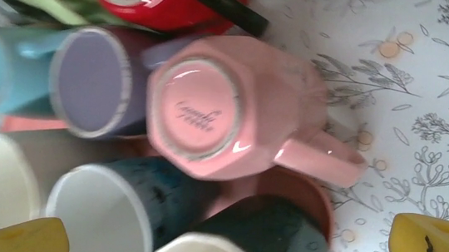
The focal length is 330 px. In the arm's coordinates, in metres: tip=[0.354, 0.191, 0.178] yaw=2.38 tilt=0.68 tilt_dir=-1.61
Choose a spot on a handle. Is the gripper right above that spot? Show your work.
Handle: at (324, 158)
Where the gripper would land: (328, 167)
Gap right in the image ~ 0.011 m
Gap up in the image ~ 0.013 m
Image right, in the arm's axes = (cos(yaw), sin(yaw)) = (cos(2.38), sin(2.38)) = (-0.724, 0.690)
Image up, in the arm's axes = (-sin(yaw), cos(yaw)) = (-0.690, -0.724)
Move = gap right * image right + gap up * image up = 0.011 * (-0.724, 0.690) + 0.013 * (-0.690, -0.724) = (-0.017, -0.002) m
Goal = tip + move = (0.354, 0.191) + (-0.017, -0.002) = (0.337, 0.189) m
Distance to move = sqrt((-0.017)**2 + (-0.002)**2) = 0.017 m
Lined up (within 0.02 m)? 0.017 < 0.02, so yes
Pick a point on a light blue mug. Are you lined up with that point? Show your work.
Light blue mug: at (7, 79)
Where the gripper would land: (328, 167)
Gap right in the image ~ -0.194 m
Gap up in the image ~ 0.065 m
Image right, in the arm's axes = (cos(yaw), sin(yaw)) = (cos(2.38), sin(2.38)) = (-0.724, 0.690)
Image up, in the arm's axes = (-sin(yaw), cos(yaw)) = (-0.690, -0.724)
Move = gap right * image right + gap up * image up = -0.194 * (-0.724, 0.690) + 0.065 * (-0.690, -0.724) = (0.096, -0.181) m
Goal = tip + move = (0.354, 0.191) + (0.096, -0.181) = (0.450, 0.010) m
Distance to move = sqrt(0.096**2 + (-0.181)**2) = 0.205 m
Lined up (within 0.02 m)? 0.205 >= 0.02, so no
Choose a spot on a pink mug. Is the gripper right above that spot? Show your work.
Pink mug: at (237, 107)
Where the gripper would land: (328, 167)
Gap right in the image ~ -0.015 m
Gap up in the image ~ 0.038 m
Image right, in the arm's axes = (cos(yaw), sin(yaw)) = (cos(2.38), sin(2.38)) = (-0.724, 0.690)
Image up, in the arm's axes = (-sin(yaw), cos(yaw)) = (-0.690, -0.724)
Move = gap right * image right + gap up * image up = -0.015 * (-0.724, 0.690) + 0.038 * (-0.690, -0.724) = (-0.015, -0.038) m
Goal = tip + move = (0.354, 0.191) + (-0.015, -0.038) = (0.339, 0.153) m
Distance to move = sqrt((-0.015)**2 + (-0.038)**2) = 0.041 m
Lined up (within 0.02 m)? 0.041 >= 0.02, so no
